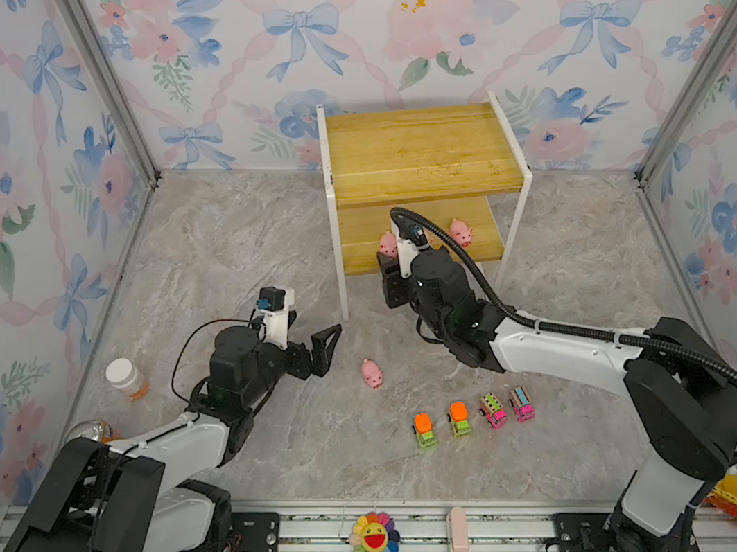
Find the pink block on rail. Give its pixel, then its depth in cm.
(458, 519), 75.1 cm
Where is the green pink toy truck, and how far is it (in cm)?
(494, 411), 84.8 cm
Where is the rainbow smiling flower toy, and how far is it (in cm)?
(375, 537), 74.9 cm
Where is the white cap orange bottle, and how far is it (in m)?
(122, 374), 0.836 m
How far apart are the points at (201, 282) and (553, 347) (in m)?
0.717
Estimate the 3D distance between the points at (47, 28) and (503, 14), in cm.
80.1
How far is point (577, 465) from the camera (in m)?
0.823
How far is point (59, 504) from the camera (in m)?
0.439
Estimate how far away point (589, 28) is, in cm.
97.9
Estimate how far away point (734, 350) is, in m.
0.967
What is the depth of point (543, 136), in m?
1.189
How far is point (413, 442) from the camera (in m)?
0.843
